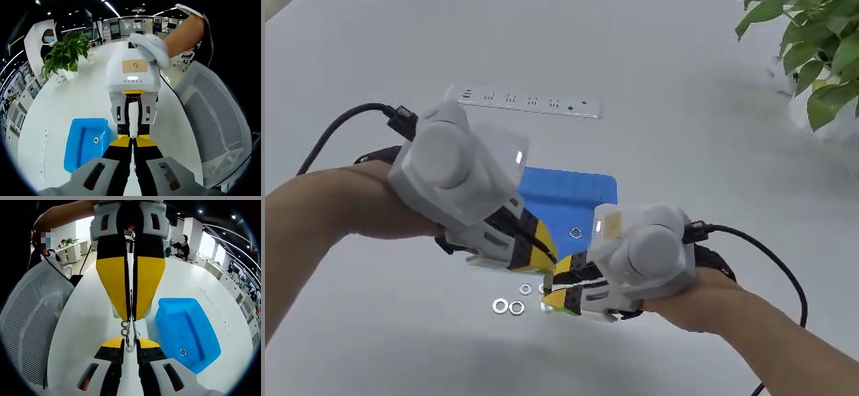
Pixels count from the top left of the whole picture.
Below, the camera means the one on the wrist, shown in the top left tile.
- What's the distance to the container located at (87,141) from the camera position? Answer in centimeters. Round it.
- In this image, the depth of the container located at (87,141) is roughly 22 centimeters.
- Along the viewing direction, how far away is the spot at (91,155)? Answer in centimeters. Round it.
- In this image, the depth of the spot at (91,155) is roughly 19 centimeters.
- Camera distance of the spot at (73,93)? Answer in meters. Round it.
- The distance between the lens and the spot at (73,93) is 0.39 meters.
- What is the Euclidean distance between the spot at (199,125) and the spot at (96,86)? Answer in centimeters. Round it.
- As the crow flies, the spot at (199,125) to the spot at (96,86) is 48 centimeters.
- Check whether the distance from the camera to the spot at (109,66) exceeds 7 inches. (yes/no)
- no
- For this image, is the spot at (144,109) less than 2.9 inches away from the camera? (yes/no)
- no
